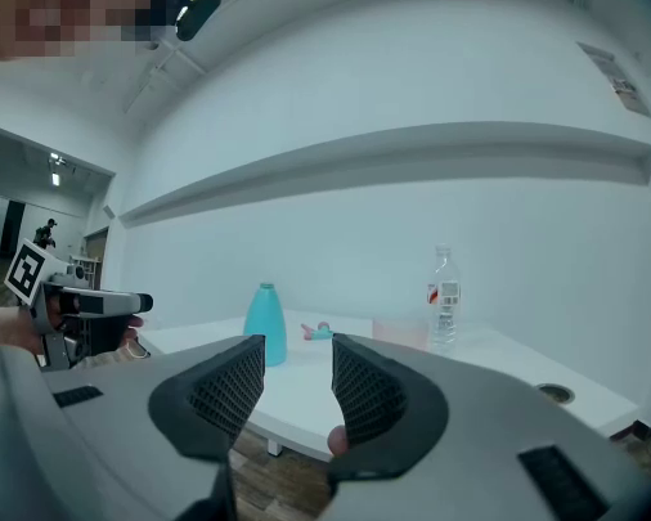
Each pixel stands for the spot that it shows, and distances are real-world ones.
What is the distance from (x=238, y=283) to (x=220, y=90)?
1.661 m

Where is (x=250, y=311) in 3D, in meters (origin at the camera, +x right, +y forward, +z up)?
(-0.129, 0.320, -0.092)

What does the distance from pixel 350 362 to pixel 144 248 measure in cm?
249.9

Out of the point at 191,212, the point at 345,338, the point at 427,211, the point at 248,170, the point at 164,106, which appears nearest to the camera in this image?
the point at 345,338

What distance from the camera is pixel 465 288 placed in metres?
0.673

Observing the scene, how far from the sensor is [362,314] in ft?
2.614

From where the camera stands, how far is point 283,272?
944 millimetres

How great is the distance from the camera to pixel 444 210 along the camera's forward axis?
28.26 inches

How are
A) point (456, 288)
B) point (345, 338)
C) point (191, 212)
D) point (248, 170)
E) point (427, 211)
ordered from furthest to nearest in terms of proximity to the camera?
1. point (191, 212)
2. point (248, 170)
3. point (427, 211)
4. point (456, 288)
5. point (345, 338)

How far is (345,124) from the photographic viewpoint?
724mm

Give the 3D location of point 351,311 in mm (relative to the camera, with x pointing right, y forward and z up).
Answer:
(111, 812, -215)

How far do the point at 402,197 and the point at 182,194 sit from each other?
1590 millimetres

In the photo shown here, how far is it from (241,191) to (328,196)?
1.994 feet

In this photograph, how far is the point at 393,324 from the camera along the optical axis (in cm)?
28.9

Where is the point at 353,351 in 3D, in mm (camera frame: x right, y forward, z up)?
(15, 96, -46)

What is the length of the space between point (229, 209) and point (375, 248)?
930 mm

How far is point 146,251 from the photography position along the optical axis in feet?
5.153

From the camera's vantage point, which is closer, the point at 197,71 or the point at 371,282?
the point at 371,282

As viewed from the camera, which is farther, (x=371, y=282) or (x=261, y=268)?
(x=261, y=268)

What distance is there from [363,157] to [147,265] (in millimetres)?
2218

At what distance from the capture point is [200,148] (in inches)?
43.96

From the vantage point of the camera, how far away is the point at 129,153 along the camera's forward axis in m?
1.837

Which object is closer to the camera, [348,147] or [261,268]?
[348,147]
